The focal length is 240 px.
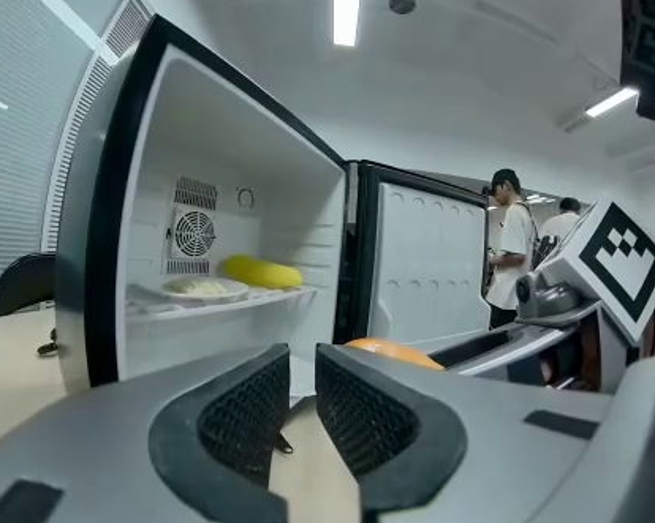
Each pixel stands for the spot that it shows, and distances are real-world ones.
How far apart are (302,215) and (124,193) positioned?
1.225 ft

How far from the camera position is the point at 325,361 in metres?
0.106

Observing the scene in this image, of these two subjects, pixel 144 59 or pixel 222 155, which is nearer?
pixel 144 59

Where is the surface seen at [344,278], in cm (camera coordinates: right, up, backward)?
(3.2, -3.4, -46.1)

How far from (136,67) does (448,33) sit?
131.33 inches

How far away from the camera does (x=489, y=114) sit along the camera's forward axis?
8.319ft

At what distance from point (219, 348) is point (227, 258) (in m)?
0.192

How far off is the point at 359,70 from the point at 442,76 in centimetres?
111.9

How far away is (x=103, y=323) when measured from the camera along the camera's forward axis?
4.83 inches

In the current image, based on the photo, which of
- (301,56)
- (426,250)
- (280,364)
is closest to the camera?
(280,364)

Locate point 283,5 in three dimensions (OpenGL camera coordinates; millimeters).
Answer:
(-383, 2636, -1604)

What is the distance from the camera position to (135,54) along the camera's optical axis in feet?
0.335

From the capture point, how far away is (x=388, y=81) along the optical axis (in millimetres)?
2476

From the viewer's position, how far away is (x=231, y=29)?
1773mm

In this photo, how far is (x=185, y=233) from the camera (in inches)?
14.16

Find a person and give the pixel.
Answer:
(513, 253)

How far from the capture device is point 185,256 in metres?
0.371

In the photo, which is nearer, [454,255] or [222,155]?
[222,155]
